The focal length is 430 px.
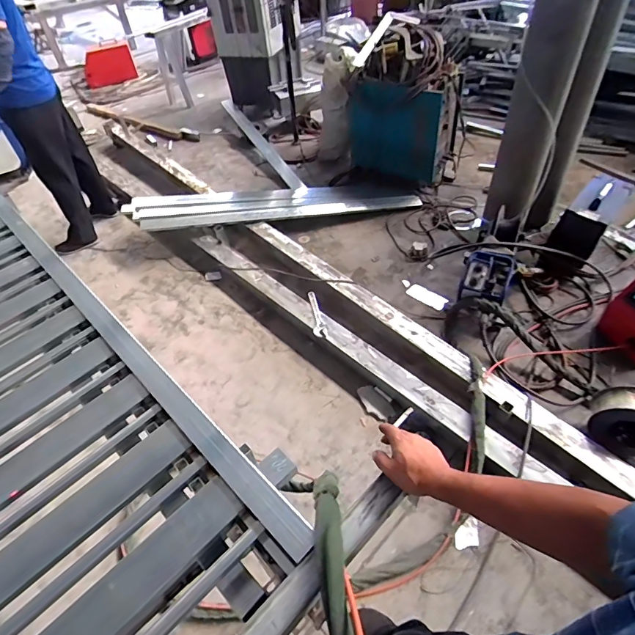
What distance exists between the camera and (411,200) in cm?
264.8

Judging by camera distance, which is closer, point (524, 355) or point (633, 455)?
point (633, 455)

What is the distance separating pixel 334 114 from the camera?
2623 millimetres

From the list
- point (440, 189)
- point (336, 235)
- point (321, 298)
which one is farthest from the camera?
point (440, 189)

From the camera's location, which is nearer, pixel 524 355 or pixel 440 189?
pixel 524 355

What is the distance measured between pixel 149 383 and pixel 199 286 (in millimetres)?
1494

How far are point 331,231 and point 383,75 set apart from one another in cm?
84.7

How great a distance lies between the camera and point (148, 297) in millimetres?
2245

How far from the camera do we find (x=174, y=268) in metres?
2.42

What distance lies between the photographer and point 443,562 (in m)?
1.34

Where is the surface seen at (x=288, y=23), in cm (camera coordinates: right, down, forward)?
(-16.6, -168.5, 245.1)

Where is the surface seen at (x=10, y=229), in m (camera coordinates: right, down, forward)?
(-0.925, -0.264, 1.288)

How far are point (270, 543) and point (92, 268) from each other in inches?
89.54

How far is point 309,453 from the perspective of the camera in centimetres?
164.8

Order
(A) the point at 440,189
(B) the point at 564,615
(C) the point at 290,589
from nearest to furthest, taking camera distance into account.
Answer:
(C) the point at 290,589 < (B) the point at 564,615 < (A) the point at 440,189

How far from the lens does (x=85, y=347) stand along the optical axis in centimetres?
99.8

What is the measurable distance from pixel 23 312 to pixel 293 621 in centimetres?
110.0

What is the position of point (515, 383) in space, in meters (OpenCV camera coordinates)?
(0.796, 0.263, 1.714)

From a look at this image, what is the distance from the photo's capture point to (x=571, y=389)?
179.3cm

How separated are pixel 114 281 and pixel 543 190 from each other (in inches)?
90.24

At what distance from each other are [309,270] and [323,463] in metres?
0.95

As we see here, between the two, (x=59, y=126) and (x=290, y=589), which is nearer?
(x=290, y=589)

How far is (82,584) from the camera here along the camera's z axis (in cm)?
140.8
